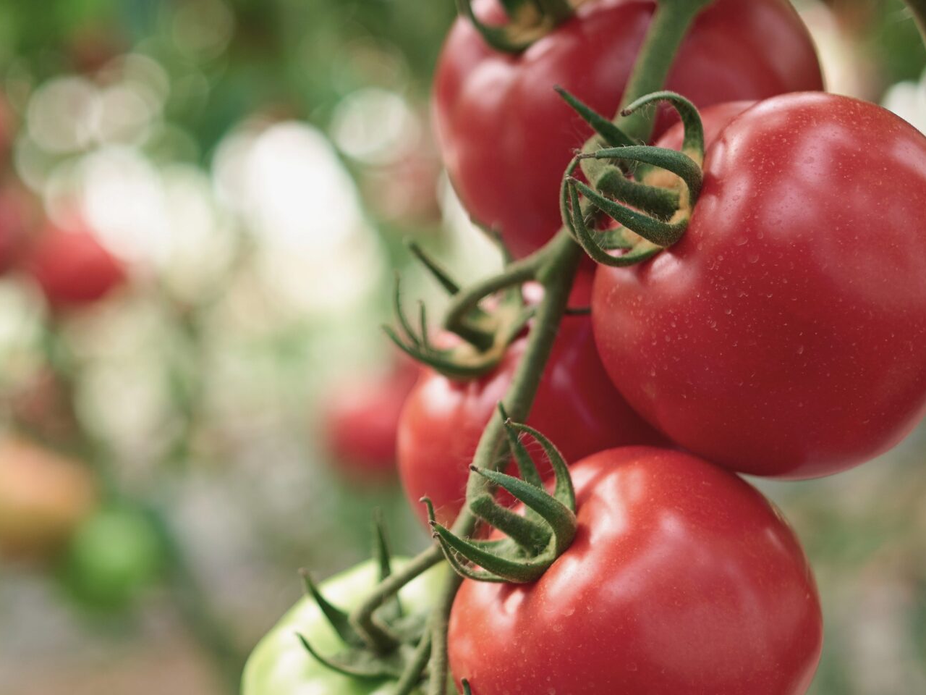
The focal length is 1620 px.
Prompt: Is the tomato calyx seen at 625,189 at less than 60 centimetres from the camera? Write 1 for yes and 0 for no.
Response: 1

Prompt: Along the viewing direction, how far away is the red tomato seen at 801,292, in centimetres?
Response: 28.7 centimetres.

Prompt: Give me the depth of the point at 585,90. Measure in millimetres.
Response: 330 millimetres.

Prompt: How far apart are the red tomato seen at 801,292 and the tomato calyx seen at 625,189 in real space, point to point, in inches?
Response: 1.4 inches.

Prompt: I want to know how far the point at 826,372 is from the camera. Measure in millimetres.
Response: 290 millimetres.

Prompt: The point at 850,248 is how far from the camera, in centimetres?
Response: 28.6 centimetres.

